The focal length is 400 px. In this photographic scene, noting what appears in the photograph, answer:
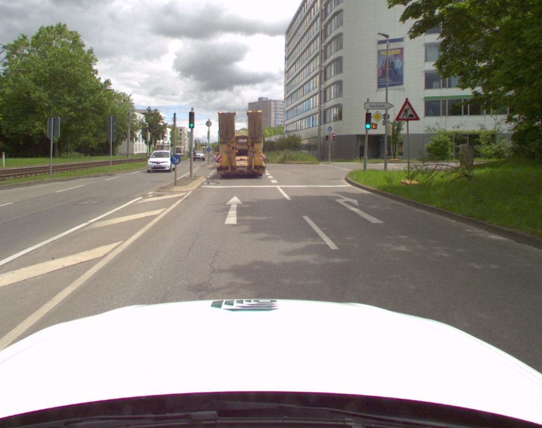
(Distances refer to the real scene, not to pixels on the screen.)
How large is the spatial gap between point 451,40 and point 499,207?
16.1 ft

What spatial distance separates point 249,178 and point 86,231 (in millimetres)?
13610

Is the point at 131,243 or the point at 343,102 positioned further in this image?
the point at 343,102

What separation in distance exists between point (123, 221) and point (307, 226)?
13.0ft

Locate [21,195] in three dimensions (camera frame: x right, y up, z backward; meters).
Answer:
(-8.68, 0.61, -13.42)

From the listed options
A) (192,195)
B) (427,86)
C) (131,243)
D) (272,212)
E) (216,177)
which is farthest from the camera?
(427,86)

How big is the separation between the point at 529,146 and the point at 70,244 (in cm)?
2298

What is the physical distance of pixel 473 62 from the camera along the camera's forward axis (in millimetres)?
12035

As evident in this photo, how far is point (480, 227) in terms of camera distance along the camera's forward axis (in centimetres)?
806

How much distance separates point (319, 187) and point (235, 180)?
18.1 ft

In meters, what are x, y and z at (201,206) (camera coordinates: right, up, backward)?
(-1.92, 0.22, -10.94)

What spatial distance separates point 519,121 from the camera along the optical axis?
75.1 feet

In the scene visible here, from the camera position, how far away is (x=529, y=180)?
10895mm

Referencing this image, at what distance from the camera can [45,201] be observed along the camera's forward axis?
11.8 meters

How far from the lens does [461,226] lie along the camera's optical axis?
8.23 metres

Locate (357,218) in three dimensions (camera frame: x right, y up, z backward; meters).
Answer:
(1.84, -0.06, -9.10)

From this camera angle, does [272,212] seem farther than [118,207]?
No

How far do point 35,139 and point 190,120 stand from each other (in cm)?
3895

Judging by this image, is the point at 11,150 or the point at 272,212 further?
the point at 11,150

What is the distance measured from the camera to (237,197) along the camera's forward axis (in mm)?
12631

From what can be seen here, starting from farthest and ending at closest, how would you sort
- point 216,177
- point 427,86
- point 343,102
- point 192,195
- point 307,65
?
point 307,65 → point 343,102 → point 427,86 → point 216,177 → point 192,195

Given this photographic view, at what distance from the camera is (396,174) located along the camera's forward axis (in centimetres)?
1669

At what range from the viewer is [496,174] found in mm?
12766
